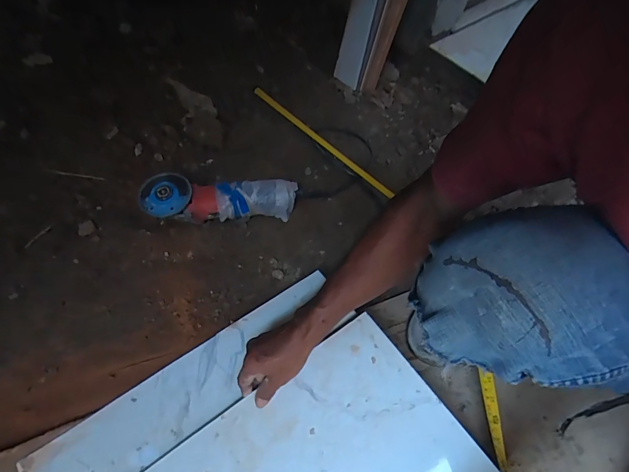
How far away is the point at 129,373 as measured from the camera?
53.9 centimetres

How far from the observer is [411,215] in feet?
1.325

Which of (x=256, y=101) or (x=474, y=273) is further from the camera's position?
(x=256, y=101)

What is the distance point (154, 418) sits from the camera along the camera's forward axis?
0.493 m

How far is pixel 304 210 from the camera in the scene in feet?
2.302

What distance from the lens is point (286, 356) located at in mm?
438

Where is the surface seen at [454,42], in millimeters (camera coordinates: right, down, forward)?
(379, -524, 938)

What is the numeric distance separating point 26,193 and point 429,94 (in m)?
0.973

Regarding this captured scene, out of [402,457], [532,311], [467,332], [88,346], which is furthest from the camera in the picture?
[88,346]

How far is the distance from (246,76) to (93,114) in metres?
0.377

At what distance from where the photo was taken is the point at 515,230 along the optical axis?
0.222m

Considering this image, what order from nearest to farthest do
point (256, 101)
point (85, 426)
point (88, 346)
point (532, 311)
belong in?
point (532, 311)
point (85, 426)
point (88, 346)
point (256, 101)

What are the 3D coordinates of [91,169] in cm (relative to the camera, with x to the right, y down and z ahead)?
(-48.6, -14.5, 75.3)

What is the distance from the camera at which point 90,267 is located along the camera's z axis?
0.637 m

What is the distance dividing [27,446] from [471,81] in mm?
1139

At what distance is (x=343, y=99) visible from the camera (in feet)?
2.972

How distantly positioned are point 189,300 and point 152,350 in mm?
96

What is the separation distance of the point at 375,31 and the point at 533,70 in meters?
0.702

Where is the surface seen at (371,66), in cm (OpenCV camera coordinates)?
(14.4, -42.9, 87.4)

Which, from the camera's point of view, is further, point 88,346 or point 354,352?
point 88,346

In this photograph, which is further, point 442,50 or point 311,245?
point 442,50

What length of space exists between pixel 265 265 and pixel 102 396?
1.057 feet

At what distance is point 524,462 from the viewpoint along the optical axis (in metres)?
0.474
